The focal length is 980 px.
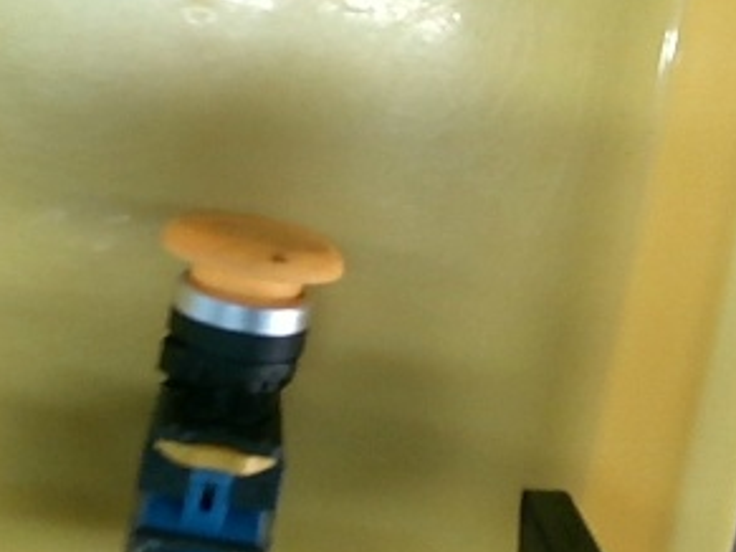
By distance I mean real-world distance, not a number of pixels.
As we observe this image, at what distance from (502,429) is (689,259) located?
2.35 inches

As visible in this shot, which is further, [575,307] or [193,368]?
[575,307]

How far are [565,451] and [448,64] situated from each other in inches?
3.85

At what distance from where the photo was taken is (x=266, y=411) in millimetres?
208

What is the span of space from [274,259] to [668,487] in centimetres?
10.3

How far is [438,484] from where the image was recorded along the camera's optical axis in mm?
245

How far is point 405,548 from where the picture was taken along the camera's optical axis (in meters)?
0.247

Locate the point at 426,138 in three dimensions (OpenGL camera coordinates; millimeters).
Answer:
(13, 32, -224)

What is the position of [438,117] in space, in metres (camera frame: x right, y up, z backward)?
(0.016, 0.036, -0.223)

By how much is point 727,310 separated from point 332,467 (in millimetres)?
97

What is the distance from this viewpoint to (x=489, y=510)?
0.248m

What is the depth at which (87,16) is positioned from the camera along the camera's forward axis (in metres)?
0.208

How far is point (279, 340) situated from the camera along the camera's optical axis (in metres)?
0.202

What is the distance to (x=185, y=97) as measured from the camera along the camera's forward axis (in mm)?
215

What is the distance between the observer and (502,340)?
238 mm

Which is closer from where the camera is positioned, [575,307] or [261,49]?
[261,49]

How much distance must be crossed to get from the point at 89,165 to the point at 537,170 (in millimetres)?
103

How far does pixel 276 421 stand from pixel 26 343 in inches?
2.47

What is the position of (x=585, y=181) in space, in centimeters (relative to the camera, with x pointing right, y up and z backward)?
(5.0, 2.2, -23.1)

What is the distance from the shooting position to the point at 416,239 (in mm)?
229

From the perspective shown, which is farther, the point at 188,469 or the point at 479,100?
the point at 479,100
